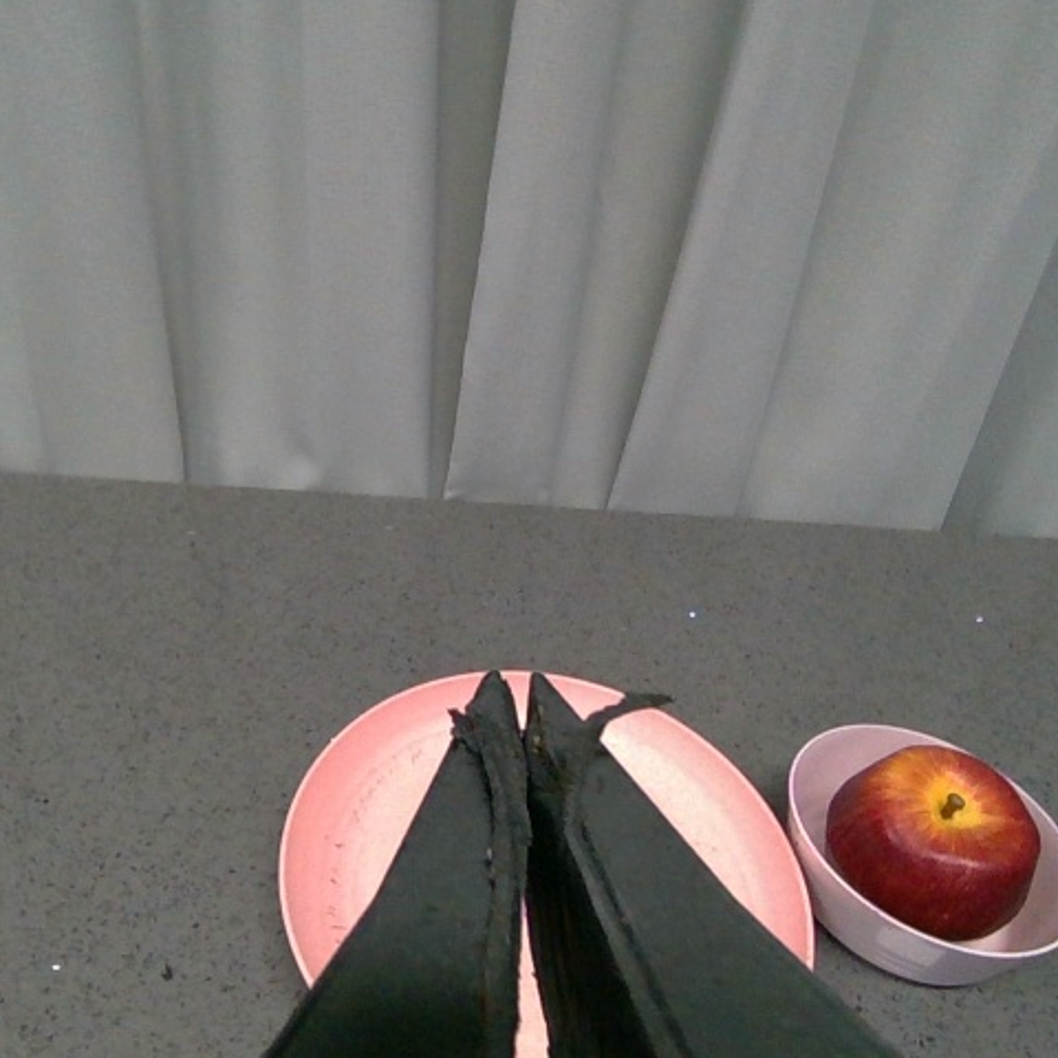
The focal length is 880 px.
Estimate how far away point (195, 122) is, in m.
0.548
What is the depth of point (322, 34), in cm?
50.2
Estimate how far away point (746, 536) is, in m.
0.670
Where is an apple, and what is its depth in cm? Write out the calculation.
Location: (933, 836)
Edge pixels: (891, 915), (979, 760)
Apparent span = sqrt((979 - 891)^2 + (915 - 760)^2) = 178 px
Actual span ≈ 7.8 cm
Depth = focal length * actual span / apparent span = 880 * 7.8 / 178 = 38.6 cm
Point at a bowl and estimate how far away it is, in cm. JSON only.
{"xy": [909, 953], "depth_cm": 35.8}
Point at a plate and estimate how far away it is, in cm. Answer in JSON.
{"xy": [360, 794], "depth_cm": 42.4}
